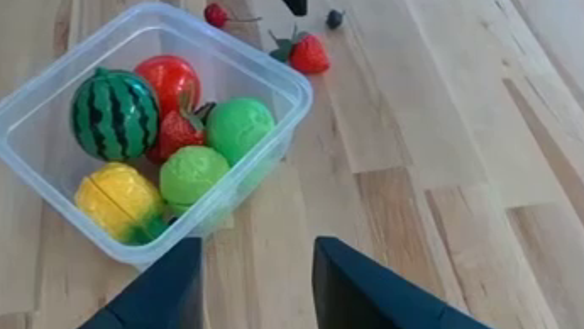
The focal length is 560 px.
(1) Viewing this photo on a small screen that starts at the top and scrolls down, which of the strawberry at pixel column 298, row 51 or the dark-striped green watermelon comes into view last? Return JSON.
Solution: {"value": "the dark-striped green watermelon"}
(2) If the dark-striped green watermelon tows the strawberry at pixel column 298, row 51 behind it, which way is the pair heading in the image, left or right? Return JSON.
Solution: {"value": "left"}
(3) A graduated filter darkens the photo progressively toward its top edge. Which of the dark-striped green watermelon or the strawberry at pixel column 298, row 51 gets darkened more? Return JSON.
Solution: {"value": "the strawberry"}
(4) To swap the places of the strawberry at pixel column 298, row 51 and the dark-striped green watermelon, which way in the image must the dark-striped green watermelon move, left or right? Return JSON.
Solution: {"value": "right"}
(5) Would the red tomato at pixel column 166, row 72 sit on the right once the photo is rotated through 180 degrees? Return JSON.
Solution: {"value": "yes"}
